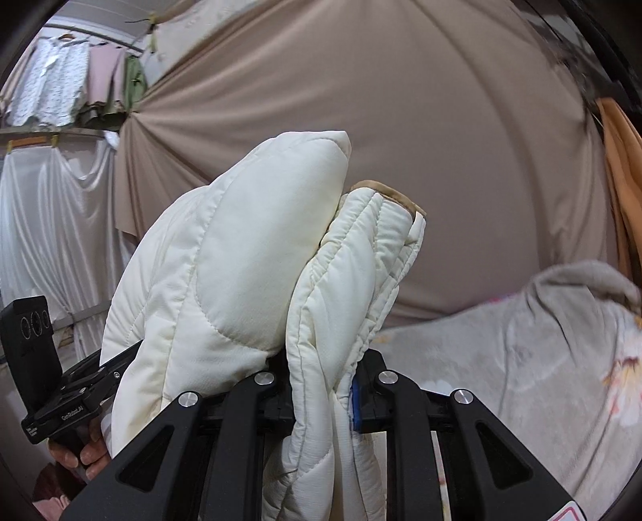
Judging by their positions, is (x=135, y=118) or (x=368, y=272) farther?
(x=135, y=118)

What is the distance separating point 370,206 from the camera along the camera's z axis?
0.327ft

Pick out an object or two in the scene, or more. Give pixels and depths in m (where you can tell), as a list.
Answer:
- grey floral blanket (522, 361): 0.332 m
- orange garment (622, 180)

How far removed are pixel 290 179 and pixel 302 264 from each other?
0.106ft

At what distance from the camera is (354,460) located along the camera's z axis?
0.230ft

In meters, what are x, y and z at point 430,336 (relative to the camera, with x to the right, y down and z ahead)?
(0.261, 0.163, 0.539)

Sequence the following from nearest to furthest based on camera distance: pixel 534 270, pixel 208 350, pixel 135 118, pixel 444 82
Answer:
pixel 208 350
pixel 444 82
pixel 534 270
pixel 135 118

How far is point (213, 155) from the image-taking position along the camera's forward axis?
0.575 metres

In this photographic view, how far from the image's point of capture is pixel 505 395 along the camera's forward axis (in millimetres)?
295

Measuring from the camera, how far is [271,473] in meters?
0.066

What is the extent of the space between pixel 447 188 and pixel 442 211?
2.06 inches

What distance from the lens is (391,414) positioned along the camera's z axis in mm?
65

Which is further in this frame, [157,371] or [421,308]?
[421,308]

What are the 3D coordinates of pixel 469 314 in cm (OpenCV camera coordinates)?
(36.9, 11.5, 53.6)

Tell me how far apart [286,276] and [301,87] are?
0.565 metres

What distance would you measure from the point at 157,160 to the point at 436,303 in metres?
0.975

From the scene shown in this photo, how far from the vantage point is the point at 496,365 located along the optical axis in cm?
36.5

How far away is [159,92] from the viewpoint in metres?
0.535
